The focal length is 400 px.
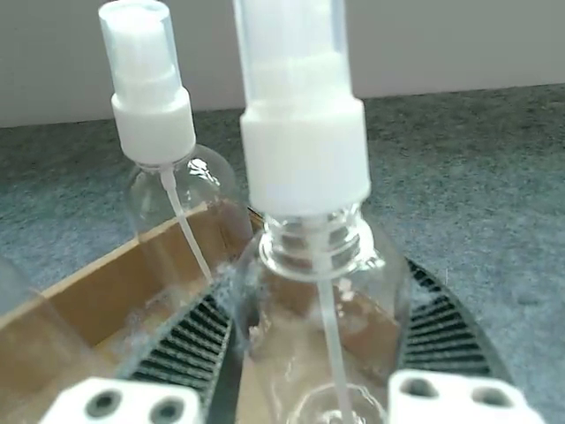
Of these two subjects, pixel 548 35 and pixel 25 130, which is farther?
pixel 25 130

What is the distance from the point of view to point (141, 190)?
0.428ft

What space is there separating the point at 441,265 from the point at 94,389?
0.178m

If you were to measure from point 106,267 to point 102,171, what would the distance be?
16.5cm

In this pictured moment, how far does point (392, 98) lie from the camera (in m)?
0.347

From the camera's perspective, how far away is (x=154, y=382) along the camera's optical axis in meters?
0.077

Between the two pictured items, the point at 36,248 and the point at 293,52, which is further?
the point at 36,248

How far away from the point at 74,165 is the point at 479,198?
1.025ft

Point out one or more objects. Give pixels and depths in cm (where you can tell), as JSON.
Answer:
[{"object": "upright clear bottle", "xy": [308, 252]}, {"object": "cardboard box", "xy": [98, 286], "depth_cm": 18.6}]

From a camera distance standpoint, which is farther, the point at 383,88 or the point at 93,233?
the point at 383,88

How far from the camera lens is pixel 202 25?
331mm

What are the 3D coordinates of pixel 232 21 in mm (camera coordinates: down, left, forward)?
(-154, 40, 326)

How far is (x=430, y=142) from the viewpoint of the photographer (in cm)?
29.0

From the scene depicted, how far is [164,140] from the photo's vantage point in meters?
0.117

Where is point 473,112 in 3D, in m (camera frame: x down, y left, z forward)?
(-0.077, -0.149, 0.312)

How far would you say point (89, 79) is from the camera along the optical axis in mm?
374

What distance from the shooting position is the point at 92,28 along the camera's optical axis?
1.121 ft

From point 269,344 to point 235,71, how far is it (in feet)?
1.010
